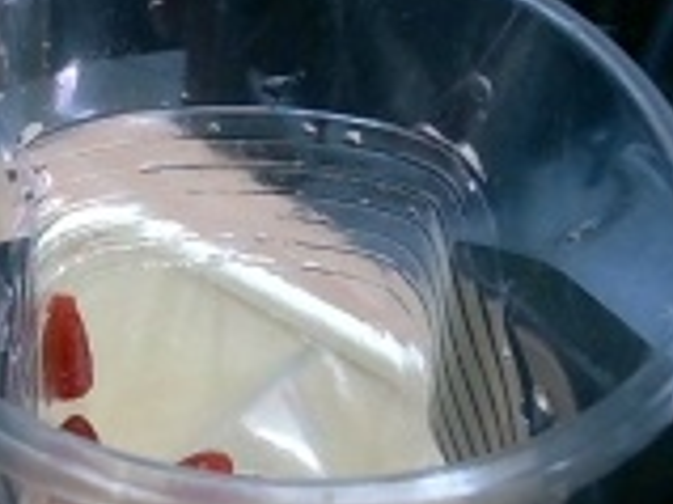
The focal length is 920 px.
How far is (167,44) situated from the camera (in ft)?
0.393

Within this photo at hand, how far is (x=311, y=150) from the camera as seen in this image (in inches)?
5.40

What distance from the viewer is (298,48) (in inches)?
4.92

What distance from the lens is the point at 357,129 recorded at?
5.18 inches

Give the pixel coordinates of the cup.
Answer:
(433, 192)

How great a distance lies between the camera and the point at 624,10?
175.2 cm
